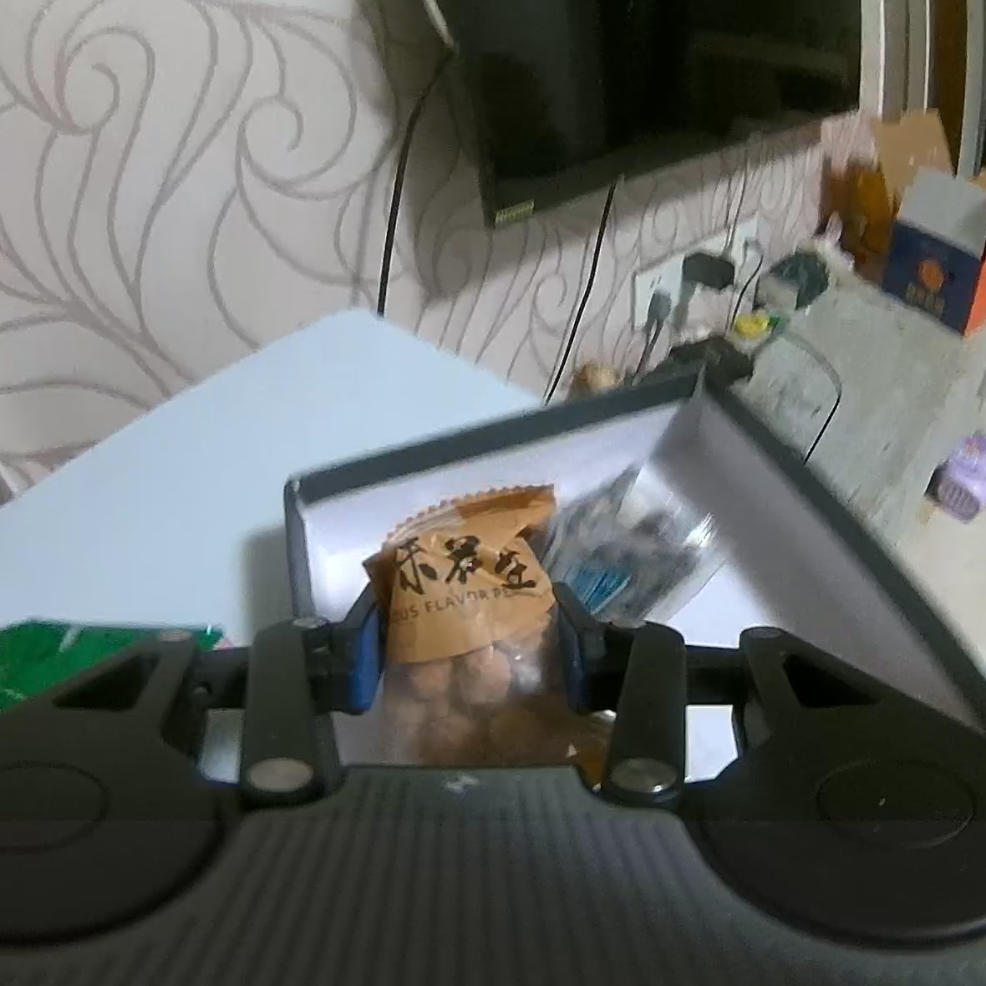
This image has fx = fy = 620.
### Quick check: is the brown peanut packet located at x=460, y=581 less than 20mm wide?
No

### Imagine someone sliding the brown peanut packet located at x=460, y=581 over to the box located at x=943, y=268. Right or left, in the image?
Right

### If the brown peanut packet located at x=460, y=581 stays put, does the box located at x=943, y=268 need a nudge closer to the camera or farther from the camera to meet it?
Closer

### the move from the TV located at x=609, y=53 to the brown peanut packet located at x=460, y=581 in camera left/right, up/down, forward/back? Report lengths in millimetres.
135mm left, 386mm down, 353mm back

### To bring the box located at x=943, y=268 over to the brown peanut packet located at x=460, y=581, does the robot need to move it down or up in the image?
Down

